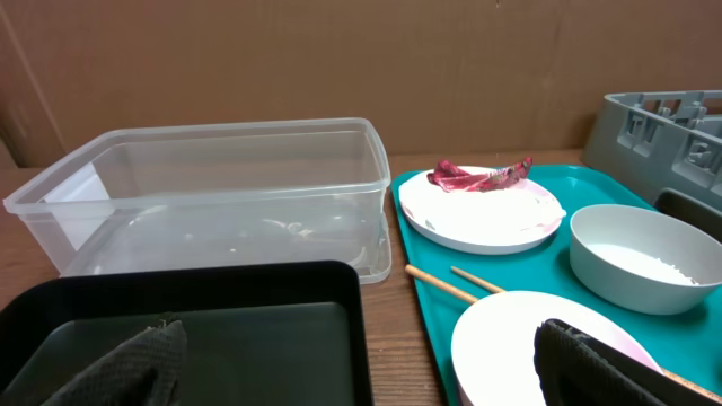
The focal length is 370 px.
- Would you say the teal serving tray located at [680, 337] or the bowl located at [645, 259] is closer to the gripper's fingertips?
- the teal serving tray
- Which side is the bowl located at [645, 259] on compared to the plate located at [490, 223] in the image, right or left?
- right
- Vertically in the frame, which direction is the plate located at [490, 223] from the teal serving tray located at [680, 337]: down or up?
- up
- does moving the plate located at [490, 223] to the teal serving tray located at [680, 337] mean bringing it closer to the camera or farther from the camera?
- closer
